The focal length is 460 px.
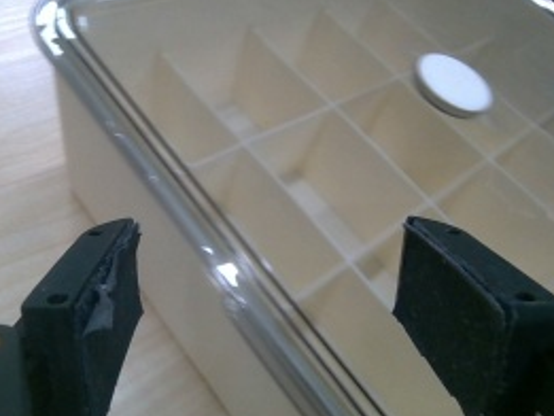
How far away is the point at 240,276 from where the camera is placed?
4.74 inches

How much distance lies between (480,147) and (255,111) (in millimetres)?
120

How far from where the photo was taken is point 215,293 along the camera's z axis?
0.425 feet

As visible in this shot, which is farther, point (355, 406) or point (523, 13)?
point (523, 13)

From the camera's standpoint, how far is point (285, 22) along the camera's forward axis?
262 millimetres

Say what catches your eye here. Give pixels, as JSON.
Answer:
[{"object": "lid", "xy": [368, 126]}]

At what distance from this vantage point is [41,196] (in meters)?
0.20

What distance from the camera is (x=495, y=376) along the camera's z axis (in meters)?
0.07

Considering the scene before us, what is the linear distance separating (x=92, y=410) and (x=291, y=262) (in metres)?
0.13

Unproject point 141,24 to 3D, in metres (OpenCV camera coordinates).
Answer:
(-0.057, -0.077, 0.189)

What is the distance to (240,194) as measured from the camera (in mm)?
204

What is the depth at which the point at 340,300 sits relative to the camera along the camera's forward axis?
186mm

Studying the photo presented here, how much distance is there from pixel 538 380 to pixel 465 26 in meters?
0.30

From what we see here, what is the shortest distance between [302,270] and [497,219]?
112mm

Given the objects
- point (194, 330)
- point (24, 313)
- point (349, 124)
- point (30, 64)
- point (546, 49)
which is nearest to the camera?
point (24, 313)

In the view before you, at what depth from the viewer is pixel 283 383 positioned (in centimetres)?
11.8

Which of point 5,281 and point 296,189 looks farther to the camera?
point 296,189

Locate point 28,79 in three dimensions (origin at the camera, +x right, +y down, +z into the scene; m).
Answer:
(-0.134, -0.069, 0.236)
